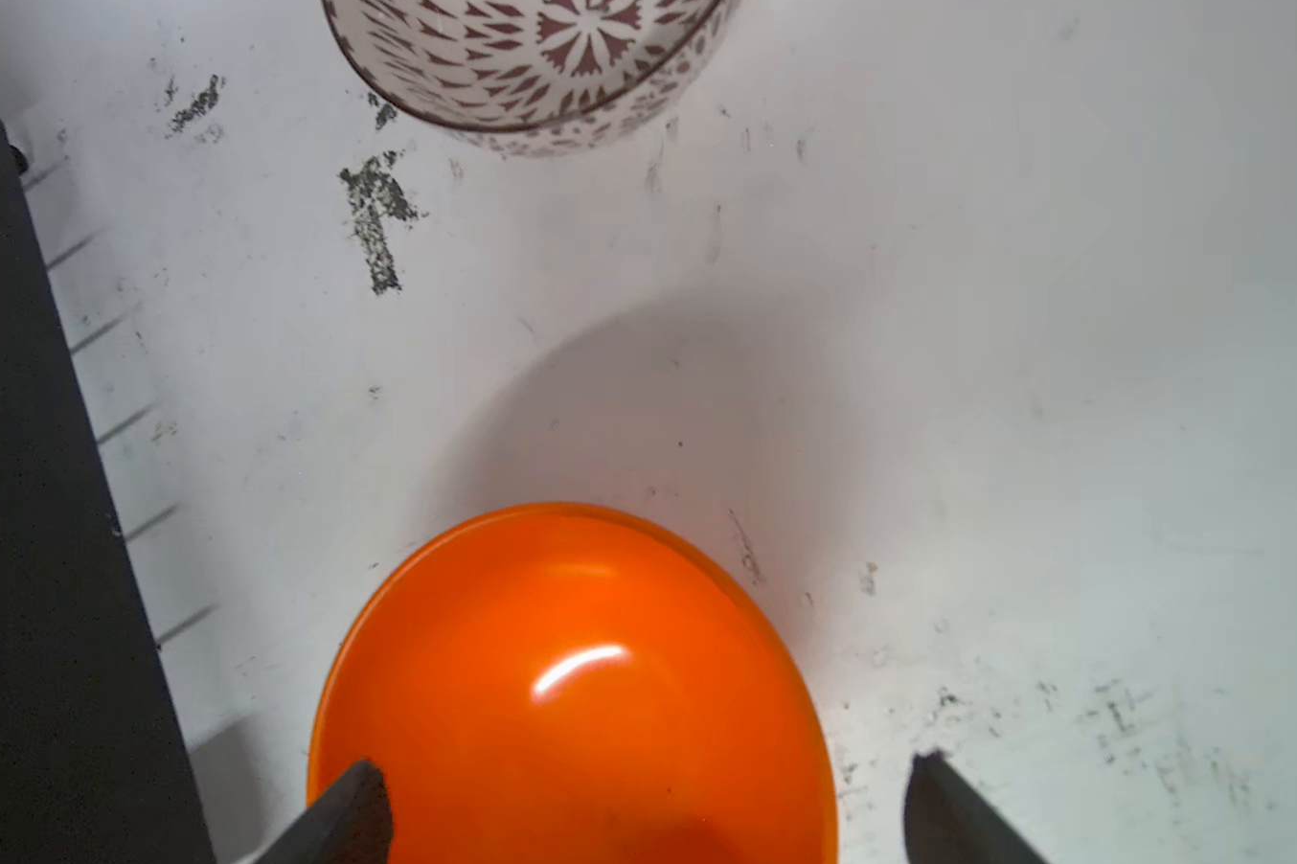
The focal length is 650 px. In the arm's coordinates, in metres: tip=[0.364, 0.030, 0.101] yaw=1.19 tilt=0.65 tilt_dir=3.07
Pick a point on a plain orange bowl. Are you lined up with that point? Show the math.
Plain orange bowl: at (565, 684)
Where the gripper would land, going straight down: (703, 679)
Offset right in the picture ≈ -0.039 m
Offset up in the picture ≈ -0.005 m
Picture right, in the arm's axes = (cos(yaw), sin(yaw)) = (cos(1.19), sin(1.19)) = (0.372, 0.928)
Picture up, in the arm's axes = (-sin(yaw), cos(yaw)) = (-0.928, 0.372)
Move = offset right × picture right + offset up × picture up = -0.039 × (0.372, 0.928) + (-0.005) × (-0.928, 0.372) = (-0.010, -0.038) m
New position = tip + move = (0.364, 0.030) + (-0.010, -0.038) = (0.354, -0.008) m
Length of the move = √((-0.010)² + (-0.038)²) = 0.039 m
Lined up (within 0.02 m)? 0.039 ≥ 0.02, so no
